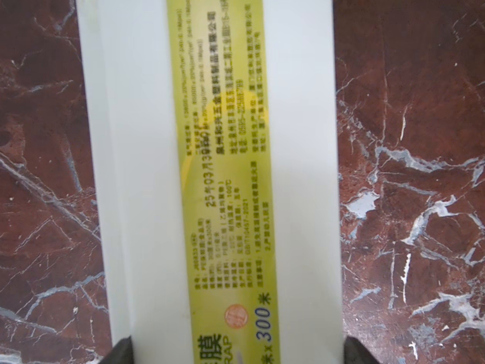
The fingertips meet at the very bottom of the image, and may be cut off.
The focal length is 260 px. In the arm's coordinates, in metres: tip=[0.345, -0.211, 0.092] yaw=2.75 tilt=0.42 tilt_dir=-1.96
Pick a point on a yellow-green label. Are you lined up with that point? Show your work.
Yellow-green label: pixel (216, 14)
Spot straight below the gripper: (239, 352)
Gap right in the picture: about -0.006 m
Gap up in the picture: about 0.107 m
Picture right, in the arm's axes = (cos(yaw), sin(yaw)) = (cos(2.75), sin(2.75)) = (-0.924, 0.382)
Picture up, in the arm's axes = (-sin(yaw), cos(yaw)) = (-0.382, -0.924)
Move = gap right * picture right + gap up * picture up = -0.006 * (-0.924, 0.382) + 0.107 * (-0.382, -0.924) = (-0.035, -0.101) m
Target = tip + move = (0.345, -0.211) + (-0.035, -0.101) = (0.310, -0.312) m
Length of the move = sqrt((-0.035)^2 + (-0.101)^2) = 0.107 m
Lined up (within 0.02 m)? 0.107 >= 0.02, so no
